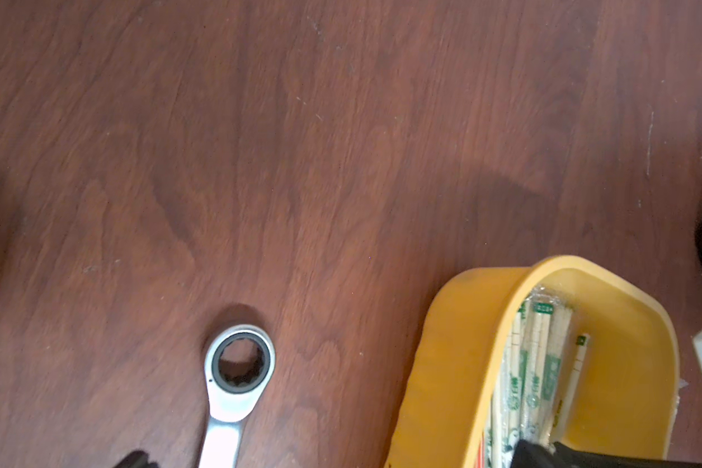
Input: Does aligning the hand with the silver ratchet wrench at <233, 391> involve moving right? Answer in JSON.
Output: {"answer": false}
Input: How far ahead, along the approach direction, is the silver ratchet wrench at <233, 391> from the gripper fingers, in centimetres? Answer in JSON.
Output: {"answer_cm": 5.7}
